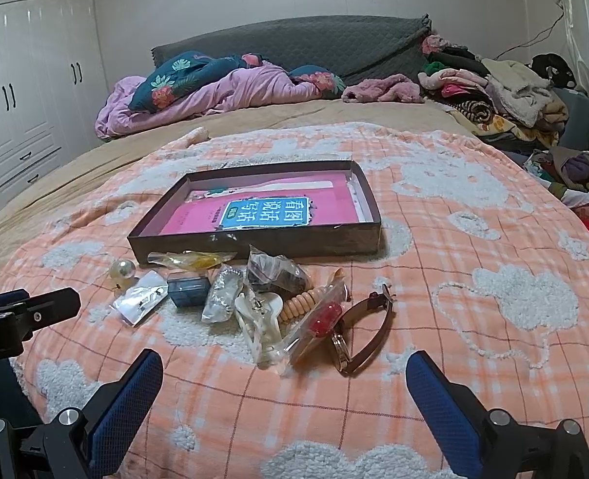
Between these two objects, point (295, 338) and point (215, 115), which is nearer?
point (295, 338)

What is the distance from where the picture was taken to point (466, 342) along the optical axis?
212 mm

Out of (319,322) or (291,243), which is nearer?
(319,322)

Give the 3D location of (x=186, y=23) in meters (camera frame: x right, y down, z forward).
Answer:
(-0.894, -1.889, 1.955)

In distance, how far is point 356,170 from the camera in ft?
1.569

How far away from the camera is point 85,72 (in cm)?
199.4

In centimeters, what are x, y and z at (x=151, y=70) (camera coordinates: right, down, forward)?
(-128.1, -159.0, 221.0)

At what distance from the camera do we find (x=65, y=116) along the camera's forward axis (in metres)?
1.892

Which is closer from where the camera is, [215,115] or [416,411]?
[416,411]

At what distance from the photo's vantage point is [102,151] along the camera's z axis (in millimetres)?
1246

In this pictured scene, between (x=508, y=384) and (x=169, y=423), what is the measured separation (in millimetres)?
277

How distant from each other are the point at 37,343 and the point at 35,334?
2.1 centimetres

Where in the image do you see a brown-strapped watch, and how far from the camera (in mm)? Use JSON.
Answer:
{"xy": [366, 335], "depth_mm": 241}

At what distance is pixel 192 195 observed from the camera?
52.0 centimetres

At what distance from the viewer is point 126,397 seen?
7.3cm

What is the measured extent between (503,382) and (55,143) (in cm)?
290.0

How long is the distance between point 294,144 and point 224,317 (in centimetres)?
58.9

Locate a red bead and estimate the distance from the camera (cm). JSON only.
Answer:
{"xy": [320, 326], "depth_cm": 22.3}

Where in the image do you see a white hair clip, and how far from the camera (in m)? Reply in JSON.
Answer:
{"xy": [261, 326], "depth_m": 0.230}

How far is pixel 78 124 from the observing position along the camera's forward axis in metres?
2.058
